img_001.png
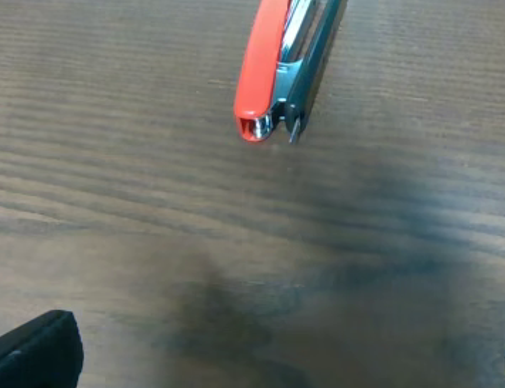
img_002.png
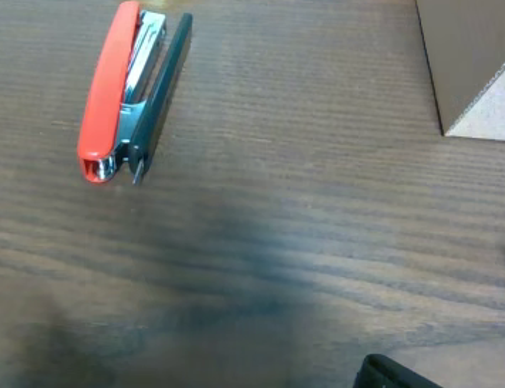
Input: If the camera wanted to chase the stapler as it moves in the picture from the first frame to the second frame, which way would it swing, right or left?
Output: Left
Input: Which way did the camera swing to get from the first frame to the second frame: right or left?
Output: Right
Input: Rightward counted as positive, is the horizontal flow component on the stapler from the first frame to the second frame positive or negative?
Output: Negative
